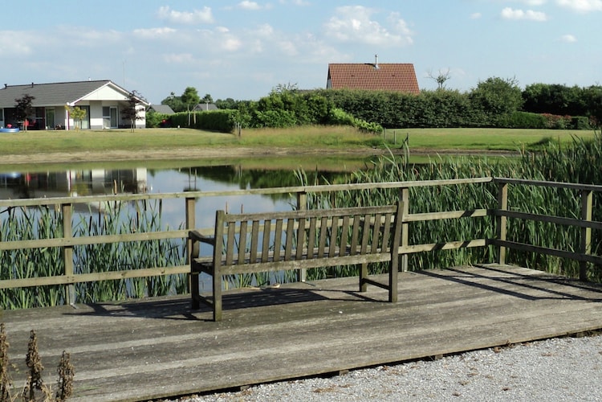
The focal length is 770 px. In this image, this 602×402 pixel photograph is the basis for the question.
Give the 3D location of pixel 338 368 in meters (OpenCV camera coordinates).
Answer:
(0.24, 1.09, 5.02)

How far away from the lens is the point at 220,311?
614 centimetres

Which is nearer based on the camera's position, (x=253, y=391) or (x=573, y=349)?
(x=253, y=391)

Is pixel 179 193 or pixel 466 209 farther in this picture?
pixel 466 209

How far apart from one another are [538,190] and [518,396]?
542cm

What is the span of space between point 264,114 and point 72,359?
45098 millimetres

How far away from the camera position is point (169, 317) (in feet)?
20.6

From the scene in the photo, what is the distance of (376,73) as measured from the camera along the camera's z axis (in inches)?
2822

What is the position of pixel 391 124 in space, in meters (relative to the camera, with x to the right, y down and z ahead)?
(6.37, -5.41, 54.56)

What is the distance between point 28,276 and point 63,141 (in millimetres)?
38561

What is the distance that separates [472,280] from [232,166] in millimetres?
29823

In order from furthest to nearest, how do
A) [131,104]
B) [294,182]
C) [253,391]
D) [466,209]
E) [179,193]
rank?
1. [131,104]
2. [294,182]
3. [466,209]
4. [179,193]
5. [253,391]

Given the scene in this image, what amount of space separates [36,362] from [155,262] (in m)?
4.70

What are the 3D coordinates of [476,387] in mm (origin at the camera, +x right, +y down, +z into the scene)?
(1077, 1146, 4750)

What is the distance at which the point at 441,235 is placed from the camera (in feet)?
29.9

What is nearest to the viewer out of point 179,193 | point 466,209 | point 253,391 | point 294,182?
point 253,391

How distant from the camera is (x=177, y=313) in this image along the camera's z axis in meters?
6.46

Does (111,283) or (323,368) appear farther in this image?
(111,283)

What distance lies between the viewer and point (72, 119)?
201ft

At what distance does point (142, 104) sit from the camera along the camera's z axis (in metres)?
63.5

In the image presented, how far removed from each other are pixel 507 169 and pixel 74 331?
766 centimetres

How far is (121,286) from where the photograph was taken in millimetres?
7824

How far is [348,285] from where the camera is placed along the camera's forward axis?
7648mm
